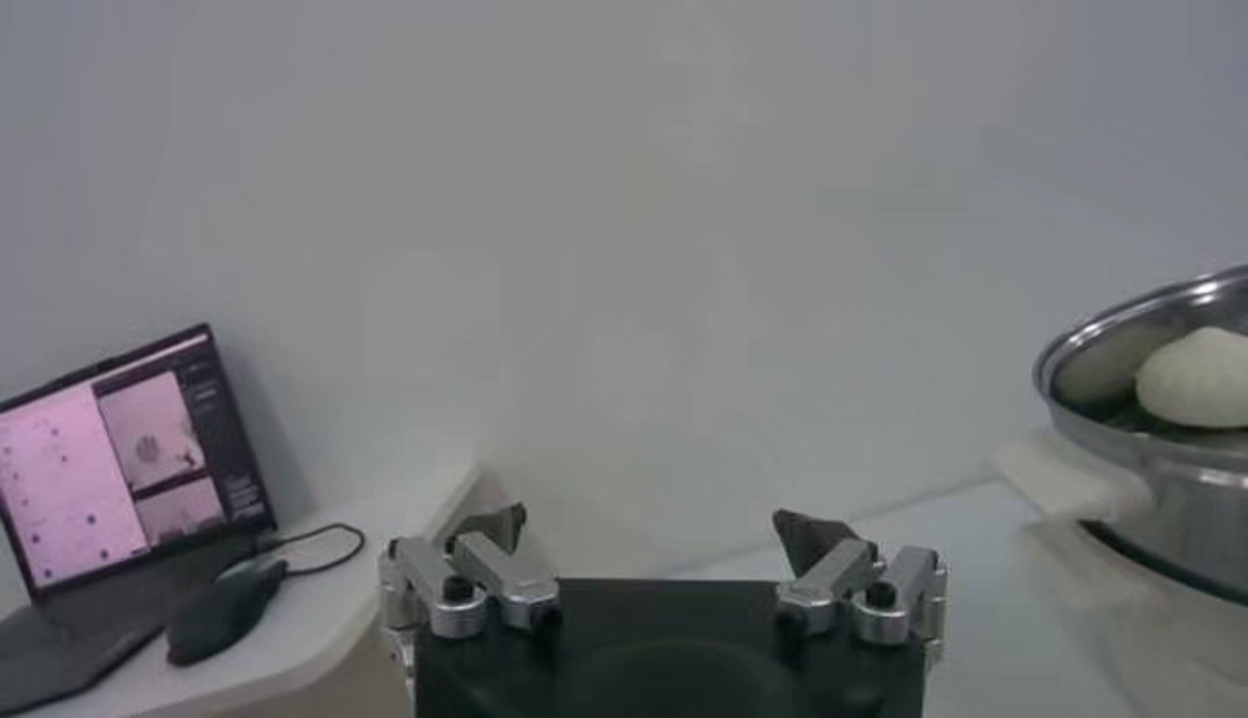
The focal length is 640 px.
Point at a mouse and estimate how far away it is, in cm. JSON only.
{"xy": [225, 611], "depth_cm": 49.8}
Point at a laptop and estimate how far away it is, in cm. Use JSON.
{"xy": [127, 471], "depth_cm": 75.6}
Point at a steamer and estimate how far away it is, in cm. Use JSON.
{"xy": [1194, 500], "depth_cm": 28.2}
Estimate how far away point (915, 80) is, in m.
0.623
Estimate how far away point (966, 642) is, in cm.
50.0
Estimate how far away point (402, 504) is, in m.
0.679
